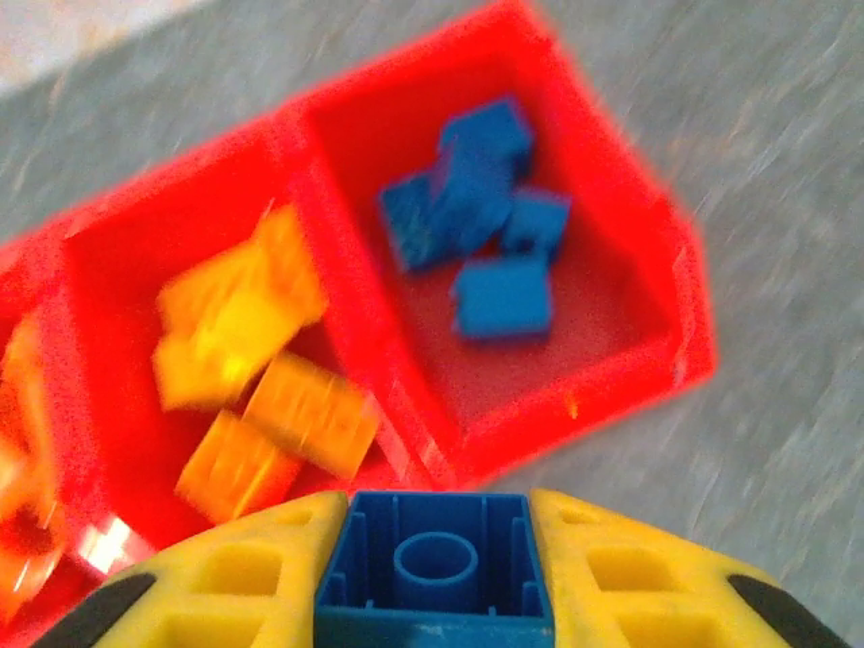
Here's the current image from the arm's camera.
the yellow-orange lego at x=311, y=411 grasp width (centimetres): 4
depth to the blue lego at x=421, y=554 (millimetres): 87
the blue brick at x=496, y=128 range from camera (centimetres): 26
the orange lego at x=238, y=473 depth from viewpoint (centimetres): 22
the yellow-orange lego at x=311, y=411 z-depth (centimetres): 24
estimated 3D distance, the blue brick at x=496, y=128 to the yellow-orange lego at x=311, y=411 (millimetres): 163
